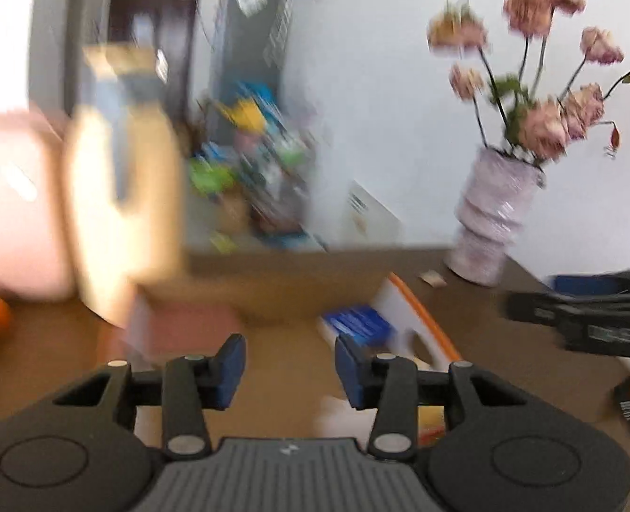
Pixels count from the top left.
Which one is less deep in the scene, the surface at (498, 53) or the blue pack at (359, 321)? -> the blue pack at (359, 321)
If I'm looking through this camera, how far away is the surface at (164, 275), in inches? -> about 15.1 inches
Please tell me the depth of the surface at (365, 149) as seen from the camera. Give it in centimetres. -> about 149.4 centimetres
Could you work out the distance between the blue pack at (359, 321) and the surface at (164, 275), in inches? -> about 9.5 inches
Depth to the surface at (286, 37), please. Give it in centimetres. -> about 251.6 centimetres
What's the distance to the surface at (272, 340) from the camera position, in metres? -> about 0.411 metres
